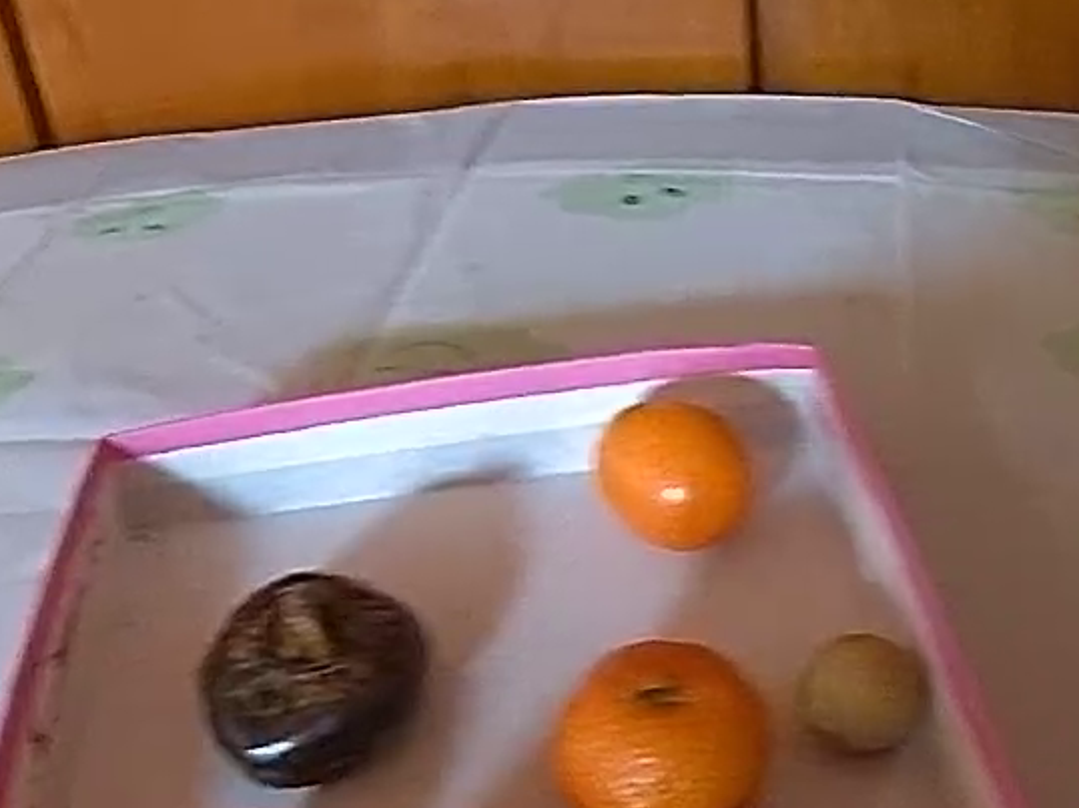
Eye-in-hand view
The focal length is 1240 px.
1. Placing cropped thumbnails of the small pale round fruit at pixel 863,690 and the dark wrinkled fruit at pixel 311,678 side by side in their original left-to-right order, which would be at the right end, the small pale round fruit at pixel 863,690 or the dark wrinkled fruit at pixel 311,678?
the small pale round fruit
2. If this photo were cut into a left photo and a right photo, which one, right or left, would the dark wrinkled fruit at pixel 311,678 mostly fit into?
left
